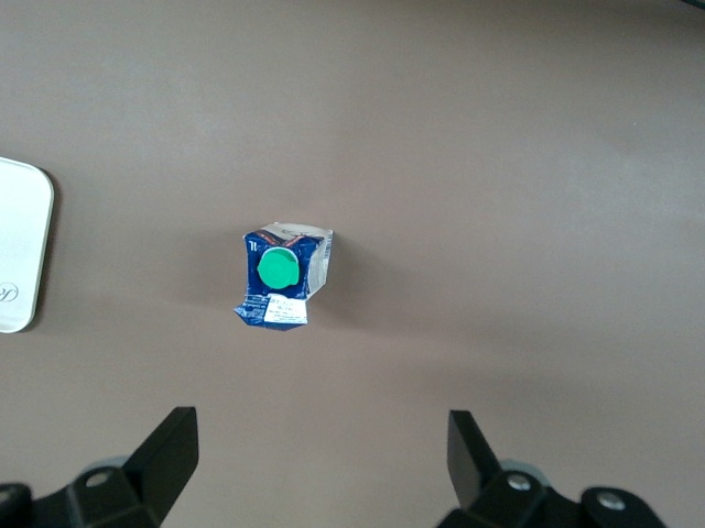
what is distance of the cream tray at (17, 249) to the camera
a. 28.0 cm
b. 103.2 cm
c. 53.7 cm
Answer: c
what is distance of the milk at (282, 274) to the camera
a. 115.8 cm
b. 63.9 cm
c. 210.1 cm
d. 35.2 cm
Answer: d
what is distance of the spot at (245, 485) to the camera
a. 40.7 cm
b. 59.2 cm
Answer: b
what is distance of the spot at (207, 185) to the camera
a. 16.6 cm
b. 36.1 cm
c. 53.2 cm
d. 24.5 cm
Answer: c
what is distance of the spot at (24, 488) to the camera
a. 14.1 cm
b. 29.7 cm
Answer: a
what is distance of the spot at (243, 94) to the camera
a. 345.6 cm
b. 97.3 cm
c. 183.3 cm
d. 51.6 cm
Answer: d
